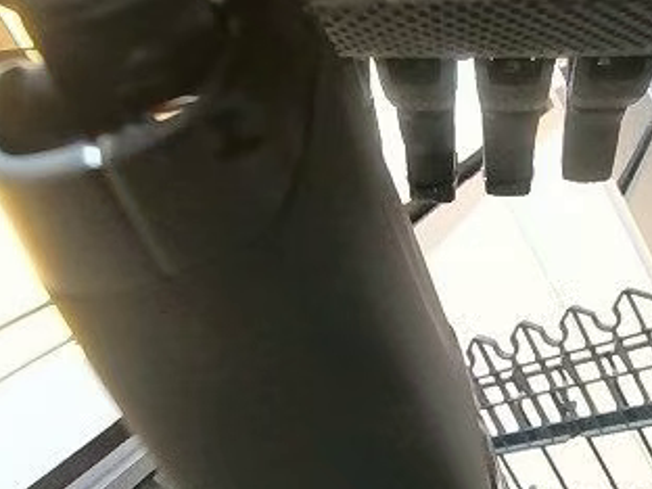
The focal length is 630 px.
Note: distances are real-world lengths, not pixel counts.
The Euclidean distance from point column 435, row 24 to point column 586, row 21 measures 1.8 centimetres.
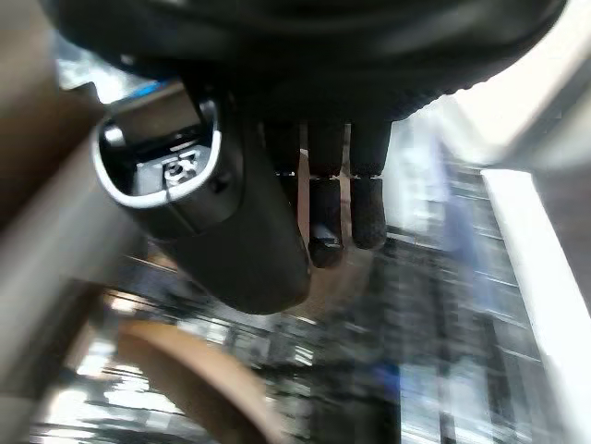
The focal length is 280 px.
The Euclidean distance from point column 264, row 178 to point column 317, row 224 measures 6.6 centimetres.
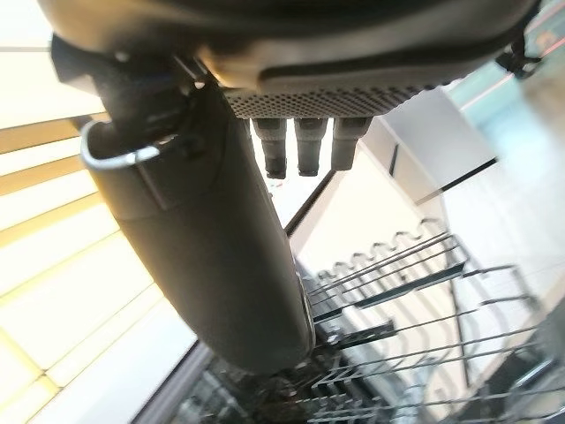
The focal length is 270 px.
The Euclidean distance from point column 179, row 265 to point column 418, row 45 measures 6.5 centimetres.
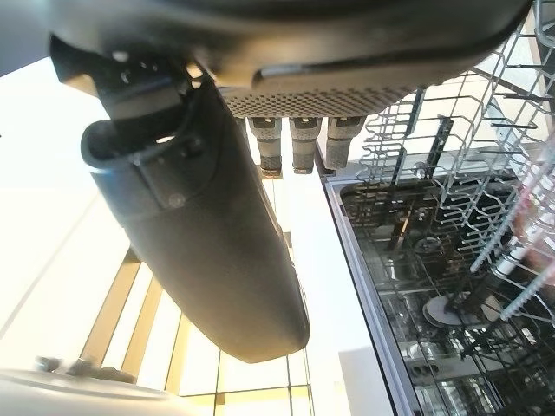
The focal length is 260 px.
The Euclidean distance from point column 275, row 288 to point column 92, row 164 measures 5.4 centimetres.
